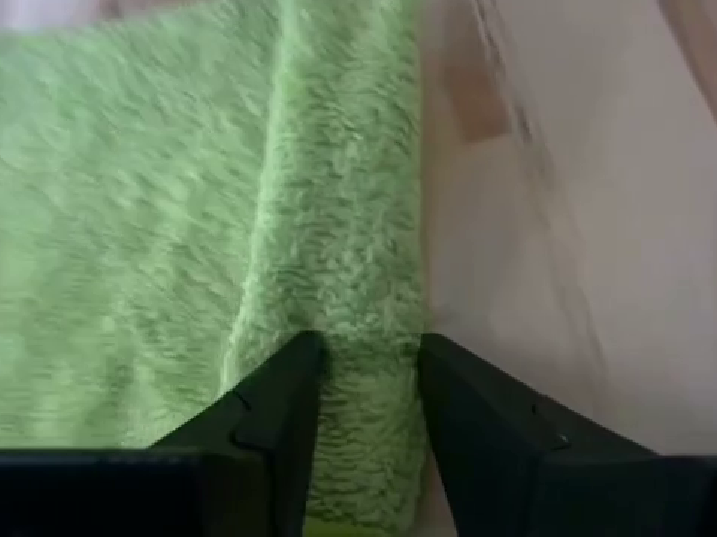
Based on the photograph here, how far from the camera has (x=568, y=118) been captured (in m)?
0.12

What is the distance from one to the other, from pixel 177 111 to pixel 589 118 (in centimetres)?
11.3

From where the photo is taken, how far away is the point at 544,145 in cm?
12.2

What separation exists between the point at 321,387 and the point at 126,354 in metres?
0.06

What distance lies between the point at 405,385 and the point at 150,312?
0.07m

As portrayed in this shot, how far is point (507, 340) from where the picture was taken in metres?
0.11

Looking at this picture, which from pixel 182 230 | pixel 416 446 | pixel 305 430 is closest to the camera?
pixel 305 430

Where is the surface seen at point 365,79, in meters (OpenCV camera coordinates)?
(0.002, -0.047, 0.122)

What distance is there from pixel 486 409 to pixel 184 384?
79 millimetres

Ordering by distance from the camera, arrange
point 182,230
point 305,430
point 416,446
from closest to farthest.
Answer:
point 305,430, point 416,446, point 182,230

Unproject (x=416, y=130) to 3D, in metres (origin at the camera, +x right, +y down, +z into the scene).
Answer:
(0.014, -0.034, 0.119)

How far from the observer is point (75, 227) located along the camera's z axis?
140 millimetres

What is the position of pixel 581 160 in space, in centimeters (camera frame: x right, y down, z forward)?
(5.3, -2.6, 11.9)

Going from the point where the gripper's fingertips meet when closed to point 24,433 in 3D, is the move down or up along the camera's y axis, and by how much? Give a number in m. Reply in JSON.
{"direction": "down", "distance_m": 0.026}

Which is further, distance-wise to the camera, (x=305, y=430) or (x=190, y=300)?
(x=190, y=300)

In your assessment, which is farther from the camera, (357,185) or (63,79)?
(63,79)

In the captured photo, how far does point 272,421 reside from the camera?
0.214 feet

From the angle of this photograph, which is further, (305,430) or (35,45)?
(35,45)

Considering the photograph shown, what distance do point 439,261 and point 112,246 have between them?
0.09 meters

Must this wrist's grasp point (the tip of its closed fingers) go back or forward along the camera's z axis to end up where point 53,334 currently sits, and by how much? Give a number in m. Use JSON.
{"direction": "forward", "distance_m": 0.024}

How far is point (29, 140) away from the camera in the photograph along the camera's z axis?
153 mm

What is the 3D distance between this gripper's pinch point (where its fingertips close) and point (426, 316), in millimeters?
14

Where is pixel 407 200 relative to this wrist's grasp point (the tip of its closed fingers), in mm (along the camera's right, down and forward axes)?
(7, -36, 5)

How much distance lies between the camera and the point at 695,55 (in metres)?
0.12

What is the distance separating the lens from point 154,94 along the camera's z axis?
145 millimetres

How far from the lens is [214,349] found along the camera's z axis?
12.0 centimetres

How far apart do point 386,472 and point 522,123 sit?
91mm
